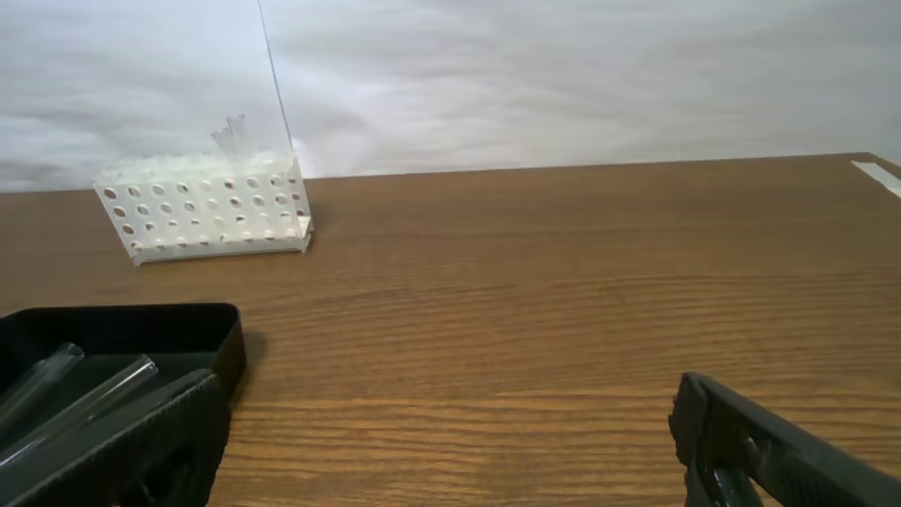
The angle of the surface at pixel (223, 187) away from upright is 3°.
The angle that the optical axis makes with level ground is 33°.
